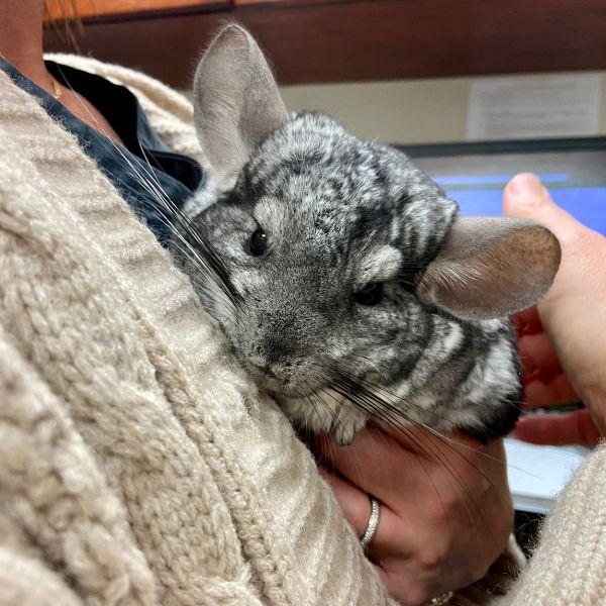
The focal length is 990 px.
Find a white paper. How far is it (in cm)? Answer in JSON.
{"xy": [534, 107], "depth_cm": 162.4}
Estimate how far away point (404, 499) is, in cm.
89.7
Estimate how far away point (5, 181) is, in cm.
59.9
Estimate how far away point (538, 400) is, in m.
1.282
